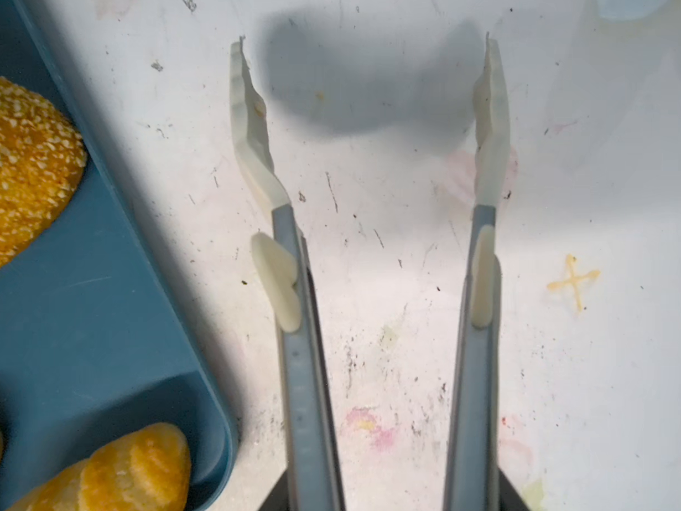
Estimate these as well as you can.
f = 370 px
Query: what is distance of point column 417, row 486 to the camera
Result: 18.5 centimetres
Query: Which has the lower depth value, point column 632, row 280 or point column 8, row 15?
Result: Point column 632, row 280
Query: what depth is point column 595, row 114 at
Result: 17.0 centimetres
Query: Tell me the distance from the viewpoint to point column 416, row 89.
Result: 18.1 centimetres
